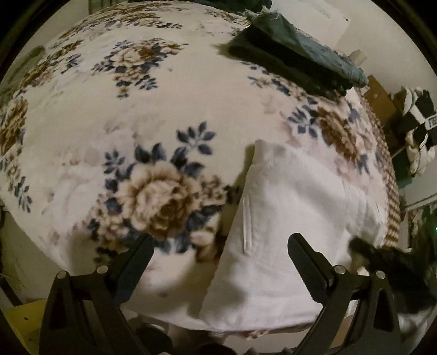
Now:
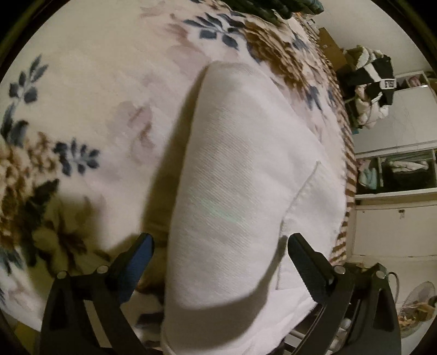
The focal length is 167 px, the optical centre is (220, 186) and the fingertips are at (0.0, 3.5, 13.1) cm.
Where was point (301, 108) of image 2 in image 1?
[353, 175]
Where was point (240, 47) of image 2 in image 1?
[318, 136]
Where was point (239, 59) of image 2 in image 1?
[318, 147]
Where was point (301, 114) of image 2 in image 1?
[352, 179]
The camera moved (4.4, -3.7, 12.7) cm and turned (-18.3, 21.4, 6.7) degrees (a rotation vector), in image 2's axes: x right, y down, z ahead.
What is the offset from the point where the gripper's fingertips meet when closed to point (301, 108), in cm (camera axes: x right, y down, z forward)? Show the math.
Same point in image 1: (353, 175)
Lens distortion: too large to triangulate
Depth by eye ≈ 19.6 cm
Right of the camera ≈ 11.4 cm
Down from the camera ≈ -11.0 cm
Offset = (right, down, depth) - fingertips = (11.4, -11.0, 19.6) - (0.0, 3.5, 13.1) = (11.4, -14.5, 6.5) cm
Between the fingers? no
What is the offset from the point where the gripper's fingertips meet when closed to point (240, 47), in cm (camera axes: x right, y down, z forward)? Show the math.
Same point in image 1: (318, 136)
Lens distortion: too large to triangulate
Depth by eye ≈ 14.4 cm
Right of the camera ≈ 2.4 cm
Down from the camera ≈ -16.4 cm
Offset = (right, down, depth) - fingertips = (2.4, -16.4, 14.4) - (0.0, 3.5, 13.1) = (2.4, -19.9, 1.3) cm
Between the fingers? no
